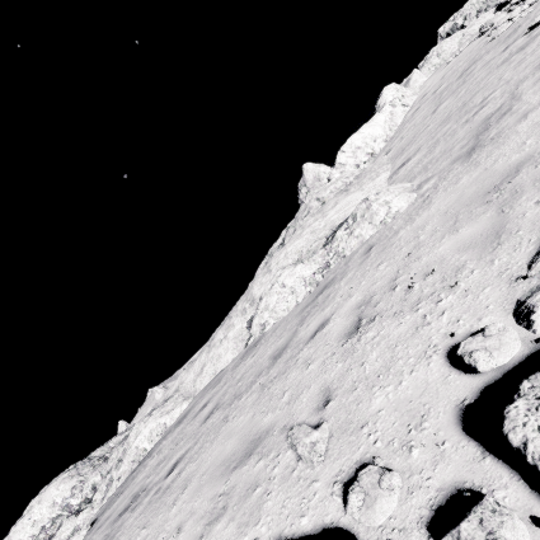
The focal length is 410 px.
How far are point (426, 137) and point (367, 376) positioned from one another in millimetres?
11046

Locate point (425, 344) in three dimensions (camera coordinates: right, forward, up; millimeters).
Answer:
(1761, 4609, -857)

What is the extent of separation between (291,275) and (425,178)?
3.98 meters

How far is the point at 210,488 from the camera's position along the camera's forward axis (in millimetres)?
5614

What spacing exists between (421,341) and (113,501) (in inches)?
351

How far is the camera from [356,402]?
464 centimetres

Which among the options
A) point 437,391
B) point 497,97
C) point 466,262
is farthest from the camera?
point 497,97

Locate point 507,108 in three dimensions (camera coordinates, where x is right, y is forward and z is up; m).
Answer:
(5.35, 9.29, 3.62)

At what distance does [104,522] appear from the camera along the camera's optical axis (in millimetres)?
8591

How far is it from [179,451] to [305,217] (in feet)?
39.6

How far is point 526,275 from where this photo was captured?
437 cm

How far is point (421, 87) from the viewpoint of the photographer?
28.4 meters

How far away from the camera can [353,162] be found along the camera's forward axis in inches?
812

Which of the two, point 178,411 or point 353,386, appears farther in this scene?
point 178,411

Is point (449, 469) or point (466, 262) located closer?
point (449, 469)

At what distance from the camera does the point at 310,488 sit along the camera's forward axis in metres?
4.05

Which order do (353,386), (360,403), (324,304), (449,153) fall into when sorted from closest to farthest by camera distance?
(360,403) < (353,386) < (324,304) < (449,153)

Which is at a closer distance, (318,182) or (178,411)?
(178,411)

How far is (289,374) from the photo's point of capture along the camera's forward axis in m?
6.52

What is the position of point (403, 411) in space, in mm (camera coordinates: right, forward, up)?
(1330, 4023, -1410)

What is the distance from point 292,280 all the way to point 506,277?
6.22 m

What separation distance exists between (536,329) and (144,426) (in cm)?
1161

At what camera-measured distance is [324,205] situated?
1644cm
